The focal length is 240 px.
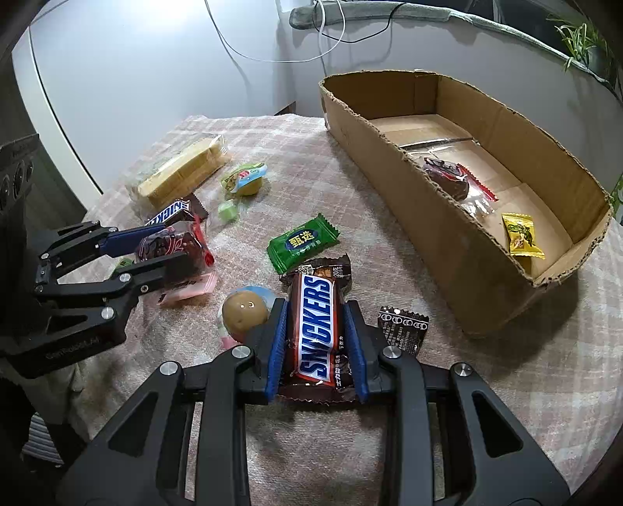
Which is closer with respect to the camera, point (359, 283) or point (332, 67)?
point (359, 283)

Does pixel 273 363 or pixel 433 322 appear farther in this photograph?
pixel 433 322

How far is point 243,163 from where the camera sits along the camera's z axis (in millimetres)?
229

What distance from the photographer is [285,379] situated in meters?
0.091

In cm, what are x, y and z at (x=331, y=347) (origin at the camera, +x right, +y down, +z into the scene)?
(0.8, 4.3, 9.5)

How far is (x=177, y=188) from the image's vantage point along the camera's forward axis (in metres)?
0.201

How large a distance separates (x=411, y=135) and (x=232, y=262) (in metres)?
0.209

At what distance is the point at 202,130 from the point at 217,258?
0.268 metres

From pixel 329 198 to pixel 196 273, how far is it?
111 mm

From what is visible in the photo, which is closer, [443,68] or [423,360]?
[423,360]

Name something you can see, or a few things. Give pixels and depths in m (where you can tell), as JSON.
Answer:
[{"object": "cardboard box", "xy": [428, 217], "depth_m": 0.104}, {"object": "yellow candy", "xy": [520, 235]}, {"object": "cake", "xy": [168, 248], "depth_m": 0.133}, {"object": "green candy", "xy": [302, 243], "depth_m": 0.151}, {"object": "brown jelly cup", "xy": [243, 308], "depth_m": 0.118}, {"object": "black packet", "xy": [401, 331], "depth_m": 0.108}]

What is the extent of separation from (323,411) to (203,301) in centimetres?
9.7

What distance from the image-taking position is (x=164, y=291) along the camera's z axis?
0.139 m

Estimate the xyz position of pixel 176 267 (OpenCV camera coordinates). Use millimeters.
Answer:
(-83, 13, 129)

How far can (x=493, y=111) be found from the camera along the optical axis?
16.6 cm

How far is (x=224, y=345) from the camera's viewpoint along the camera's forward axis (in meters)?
0.119

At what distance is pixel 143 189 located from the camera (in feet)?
0.614

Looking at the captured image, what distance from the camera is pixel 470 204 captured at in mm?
147
